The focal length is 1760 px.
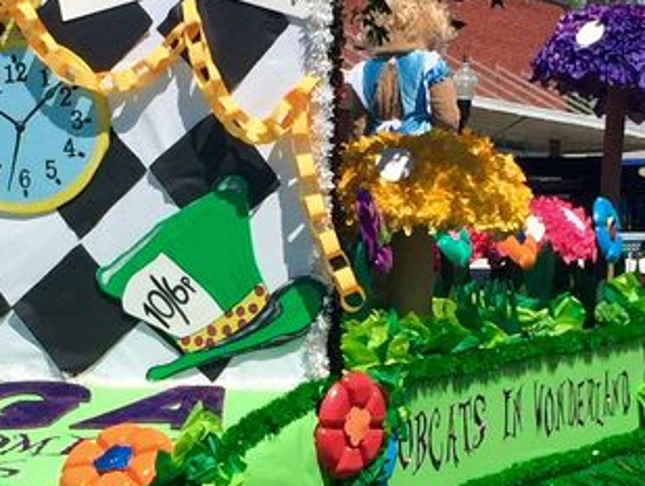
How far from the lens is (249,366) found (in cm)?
645

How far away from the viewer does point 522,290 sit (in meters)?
8.78

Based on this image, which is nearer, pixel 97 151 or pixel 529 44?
pixel 97 151

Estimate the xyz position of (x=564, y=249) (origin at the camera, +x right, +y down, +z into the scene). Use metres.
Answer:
(1.19, 0.03, 8.77)

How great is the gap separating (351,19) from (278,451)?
7.24 m

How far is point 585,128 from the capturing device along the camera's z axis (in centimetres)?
2792

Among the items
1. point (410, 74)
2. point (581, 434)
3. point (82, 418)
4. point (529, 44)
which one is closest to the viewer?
point (82, 418)

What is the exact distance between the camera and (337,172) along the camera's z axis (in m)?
6.83

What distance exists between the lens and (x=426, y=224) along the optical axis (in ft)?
22.7

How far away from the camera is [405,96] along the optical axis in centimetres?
752

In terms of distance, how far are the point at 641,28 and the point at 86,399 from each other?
6.13 meters

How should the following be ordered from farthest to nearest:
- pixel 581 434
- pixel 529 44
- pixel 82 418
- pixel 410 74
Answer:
pixel 529 44 > pixel 581 434 > pixel 410 74 > pixel 82 418

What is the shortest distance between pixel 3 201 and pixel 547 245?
10.4ft

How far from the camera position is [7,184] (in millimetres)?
6734

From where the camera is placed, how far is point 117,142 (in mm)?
6584

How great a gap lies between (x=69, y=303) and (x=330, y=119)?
1.24 m

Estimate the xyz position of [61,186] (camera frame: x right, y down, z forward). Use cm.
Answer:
(-99, -21, 665)

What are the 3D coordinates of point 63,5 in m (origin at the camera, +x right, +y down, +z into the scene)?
(-0.98, -0.90, 6.60)

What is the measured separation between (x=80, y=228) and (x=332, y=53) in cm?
117

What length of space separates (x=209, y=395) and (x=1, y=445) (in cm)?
76

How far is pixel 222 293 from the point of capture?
6437 mm

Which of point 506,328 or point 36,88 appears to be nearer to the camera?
point 36,88

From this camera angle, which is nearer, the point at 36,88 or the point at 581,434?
the point at 36,88
